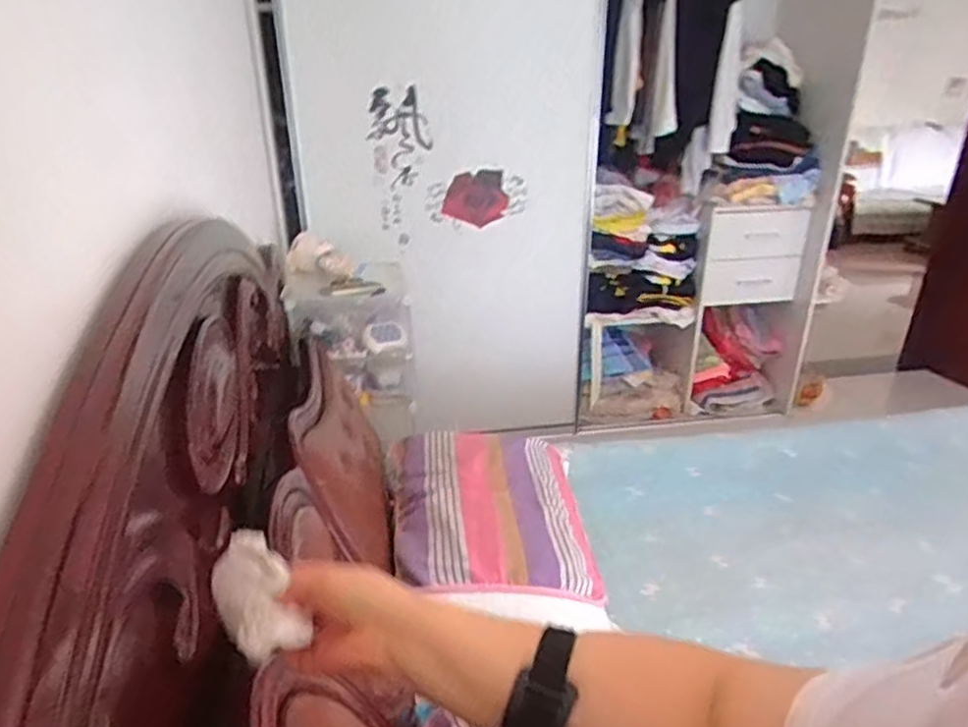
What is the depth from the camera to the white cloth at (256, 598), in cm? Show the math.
Opposite edges: (235, 531), (286, 651)
True span across the line of sight ~ 9.0 cm
Apparent span = sqrt((286 - 235)**2 + (651 - 531)**2) = 130 px
Focal length ~ 700 px
Depth = focal length * true span / apparent span = 700 * 9.0 / 130 = 48.5 cm
